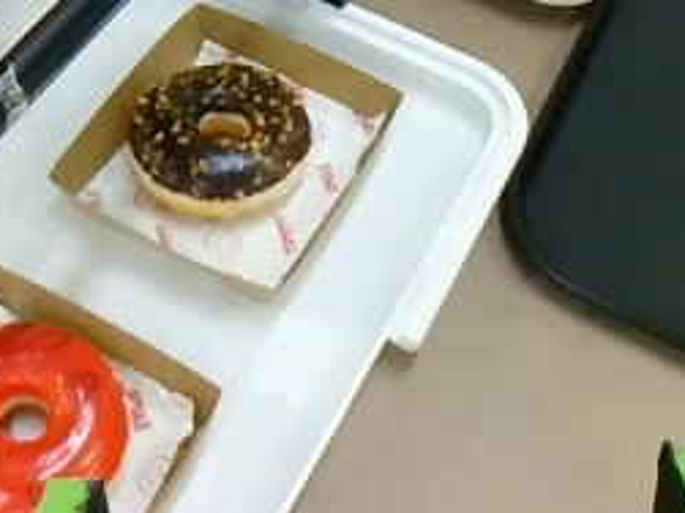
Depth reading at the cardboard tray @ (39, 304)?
approx. 0.445 m
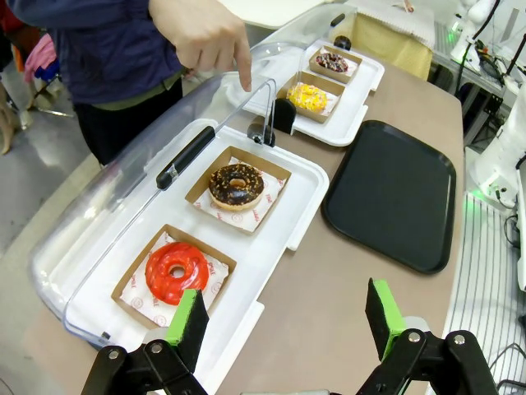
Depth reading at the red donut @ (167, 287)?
approx. 0.385 m
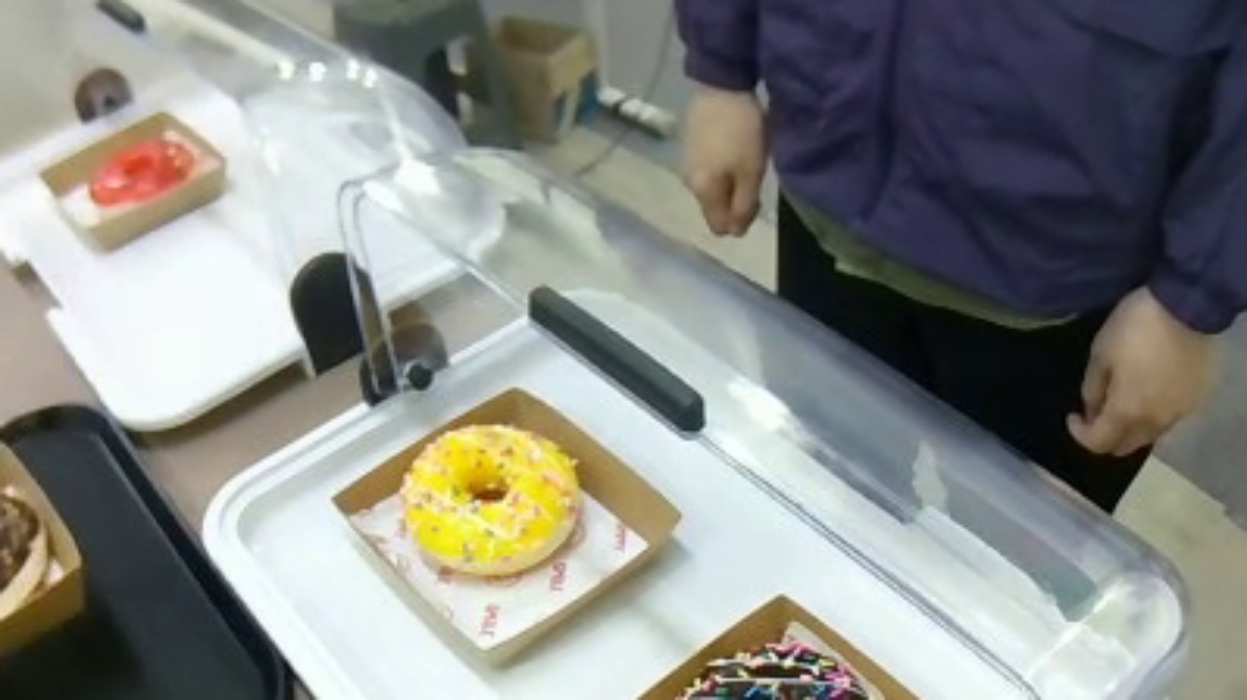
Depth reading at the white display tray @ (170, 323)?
approx. 0.758 m
